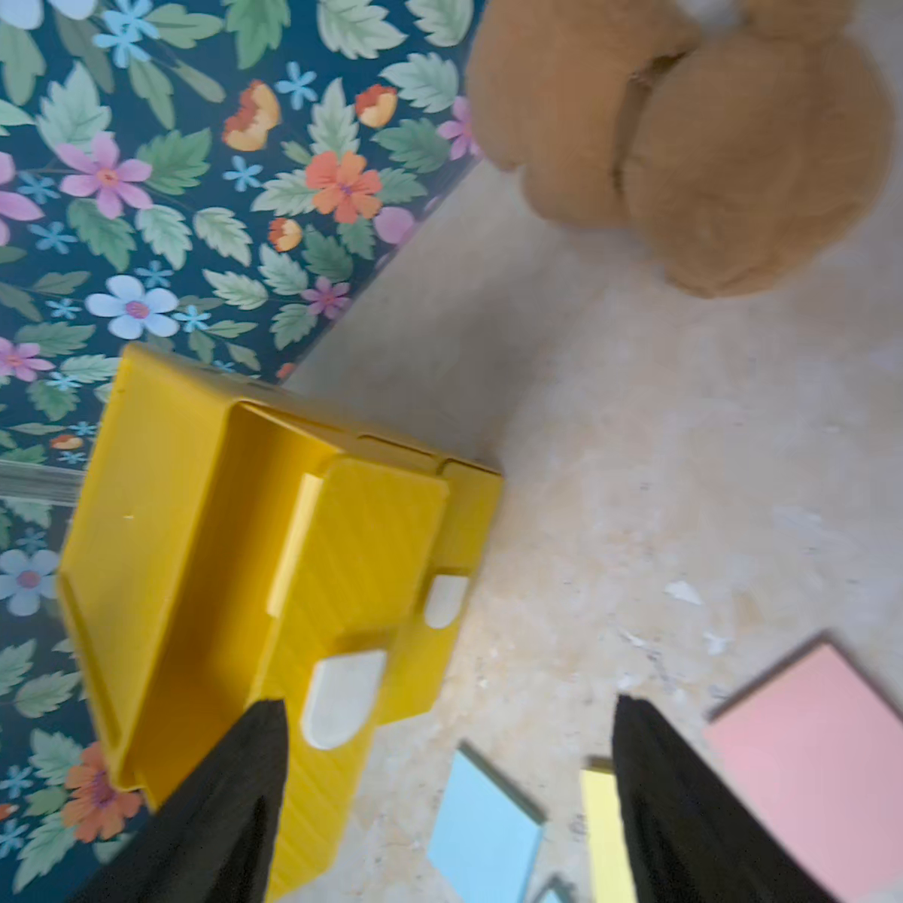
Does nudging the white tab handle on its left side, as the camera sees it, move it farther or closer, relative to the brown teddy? closer
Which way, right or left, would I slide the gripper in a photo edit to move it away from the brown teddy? left
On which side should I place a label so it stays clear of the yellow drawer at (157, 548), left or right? right
